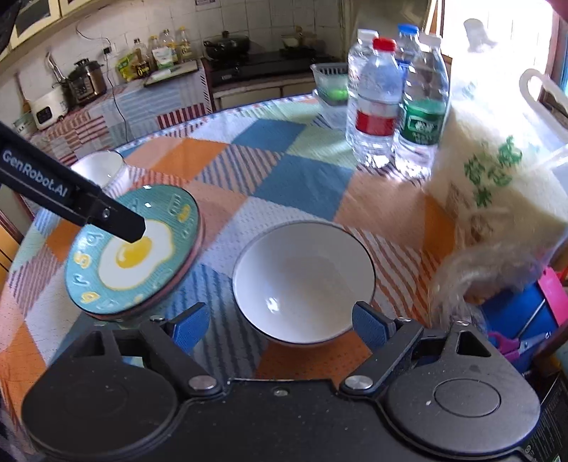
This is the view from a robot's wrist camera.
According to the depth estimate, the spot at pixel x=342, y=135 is 47.7 centimetres from the camera.
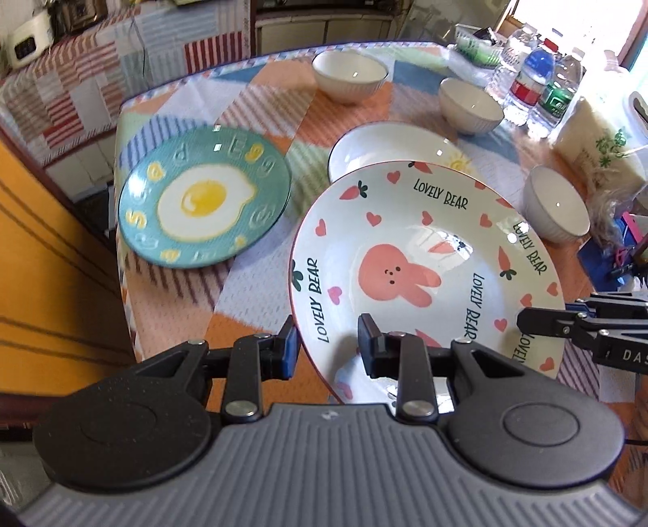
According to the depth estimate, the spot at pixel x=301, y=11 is 106.4 centimetres from the camera.
